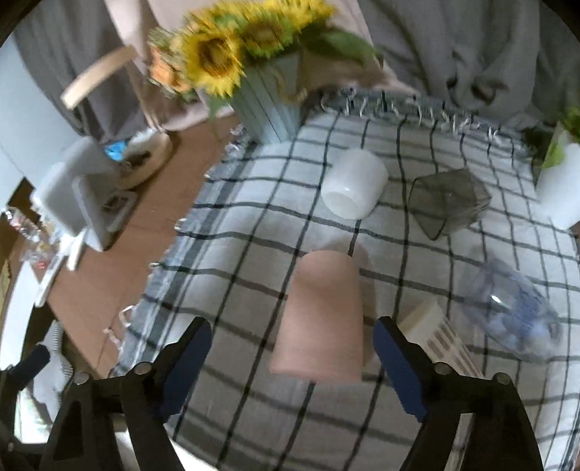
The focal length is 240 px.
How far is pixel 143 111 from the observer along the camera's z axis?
0.485 m

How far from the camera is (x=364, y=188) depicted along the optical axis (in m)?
0.244

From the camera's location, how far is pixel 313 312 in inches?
6.80

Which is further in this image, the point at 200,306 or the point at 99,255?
the point at 99,255

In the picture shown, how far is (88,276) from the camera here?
1.101 feet

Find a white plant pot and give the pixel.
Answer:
[570,186]

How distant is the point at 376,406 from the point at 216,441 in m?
0.164

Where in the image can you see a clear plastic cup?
(516, 310)

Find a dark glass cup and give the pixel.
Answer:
(445, 205)

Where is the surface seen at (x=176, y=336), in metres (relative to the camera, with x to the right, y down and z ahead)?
(-0.134, 0.117, 0.239)

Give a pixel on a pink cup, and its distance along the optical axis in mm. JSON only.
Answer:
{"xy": [322, 318], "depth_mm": 168}

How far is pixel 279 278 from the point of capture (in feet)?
0.851

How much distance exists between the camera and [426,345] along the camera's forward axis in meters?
0.135

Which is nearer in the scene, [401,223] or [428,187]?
[428,187]

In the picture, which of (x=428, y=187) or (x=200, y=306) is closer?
(x=428, y=187)

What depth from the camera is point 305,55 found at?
0.338 m

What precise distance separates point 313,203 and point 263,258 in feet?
0.324

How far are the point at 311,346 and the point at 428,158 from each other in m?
0.341

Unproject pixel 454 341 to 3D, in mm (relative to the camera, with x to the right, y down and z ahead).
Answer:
(125, 77, 136)

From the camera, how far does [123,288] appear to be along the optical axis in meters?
0.302

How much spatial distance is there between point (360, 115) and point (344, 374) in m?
0.445

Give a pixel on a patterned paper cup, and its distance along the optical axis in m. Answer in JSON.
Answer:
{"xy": [443, 345], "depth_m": 0.135}

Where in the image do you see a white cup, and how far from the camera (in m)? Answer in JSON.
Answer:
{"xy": [355, 188], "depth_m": 0.243}
